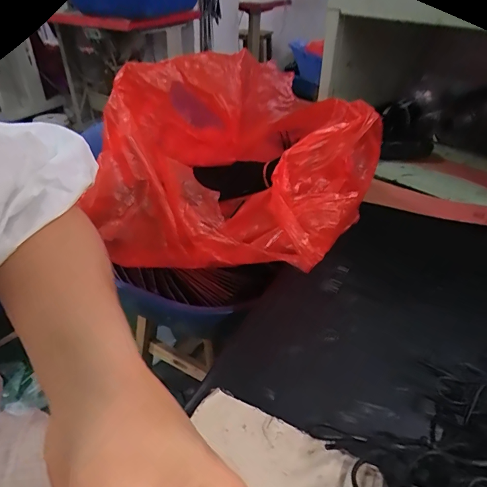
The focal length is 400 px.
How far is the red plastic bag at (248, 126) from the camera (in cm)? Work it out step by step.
Opposite edges: (97, 161), (378, 161)
Actual size ~ 30.8 cm
Size in pixels = 378 - 97 = 281 px
Distance = focal length * actual size / size in pixels = 400 * 30.8 / 281 = 43.8 cm
